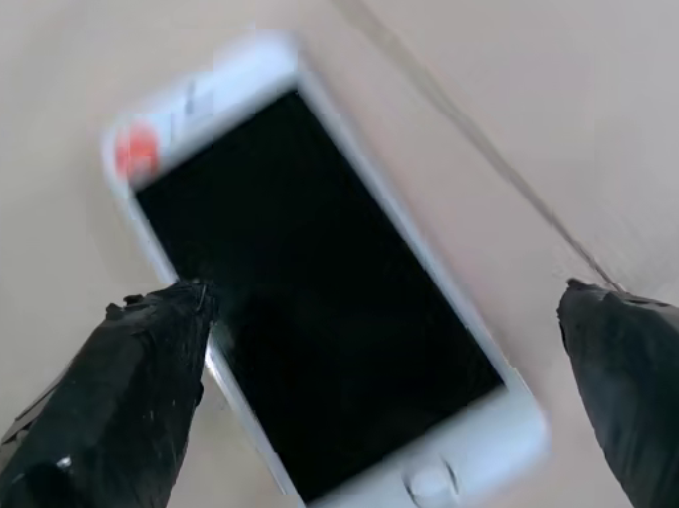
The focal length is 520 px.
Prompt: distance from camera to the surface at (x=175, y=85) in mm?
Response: 138 millimetres

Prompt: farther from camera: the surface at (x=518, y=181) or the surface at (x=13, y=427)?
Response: the surface at (x=518, y=181)

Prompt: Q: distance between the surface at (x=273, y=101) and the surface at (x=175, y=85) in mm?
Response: 28 millimetres

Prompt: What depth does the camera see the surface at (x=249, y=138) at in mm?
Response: 129 millimetres

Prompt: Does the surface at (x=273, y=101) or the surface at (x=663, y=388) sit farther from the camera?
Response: the surface at (x=273, y=101)

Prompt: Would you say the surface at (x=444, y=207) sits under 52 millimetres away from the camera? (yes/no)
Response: no

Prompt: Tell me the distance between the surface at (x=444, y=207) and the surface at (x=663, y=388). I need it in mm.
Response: 70 millimetres

